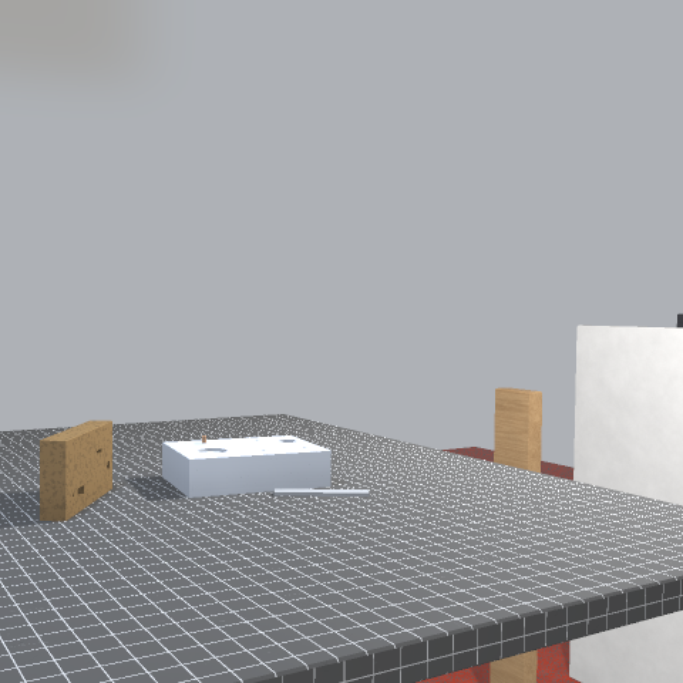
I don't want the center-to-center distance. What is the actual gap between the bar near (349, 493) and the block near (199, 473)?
0.7 cm.
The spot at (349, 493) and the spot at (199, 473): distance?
18.0 cm.
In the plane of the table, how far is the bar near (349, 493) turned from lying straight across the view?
4 degrees.
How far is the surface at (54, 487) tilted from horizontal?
90 degrees.
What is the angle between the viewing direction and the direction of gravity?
88 degrees.
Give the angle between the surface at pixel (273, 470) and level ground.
90 degrees.
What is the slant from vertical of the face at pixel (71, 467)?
0 degrees.
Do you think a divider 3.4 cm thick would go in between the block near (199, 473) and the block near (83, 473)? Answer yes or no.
Yes.
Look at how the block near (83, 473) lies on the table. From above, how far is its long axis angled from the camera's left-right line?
88 degrees.
